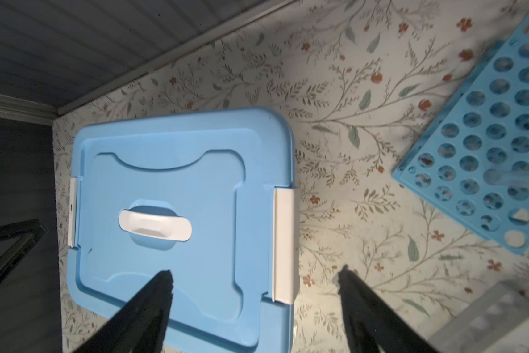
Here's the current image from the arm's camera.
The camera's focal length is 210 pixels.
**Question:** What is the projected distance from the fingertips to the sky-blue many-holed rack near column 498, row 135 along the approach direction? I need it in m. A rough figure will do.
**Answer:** 0.15 meters

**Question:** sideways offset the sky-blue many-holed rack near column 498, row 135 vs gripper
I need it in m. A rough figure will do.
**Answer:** 0.26 meters to the right

